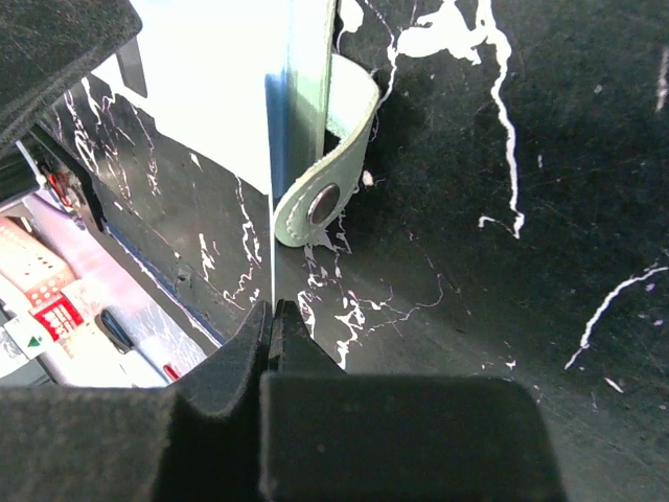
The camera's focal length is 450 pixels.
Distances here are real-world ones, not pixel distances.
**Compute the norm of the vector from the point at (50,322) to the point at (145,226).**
~462 mm

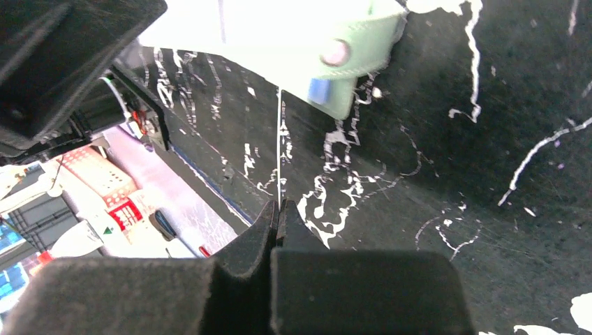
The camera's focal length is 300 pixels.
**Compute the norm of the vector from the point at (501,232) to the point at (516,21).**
~87 mm

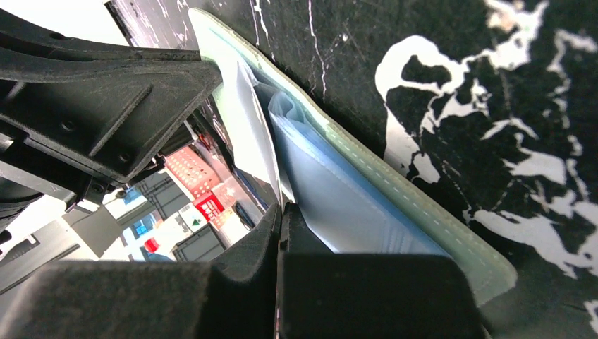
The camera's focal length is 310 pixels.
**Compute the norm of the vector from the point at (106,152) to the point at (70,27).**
~509 mm

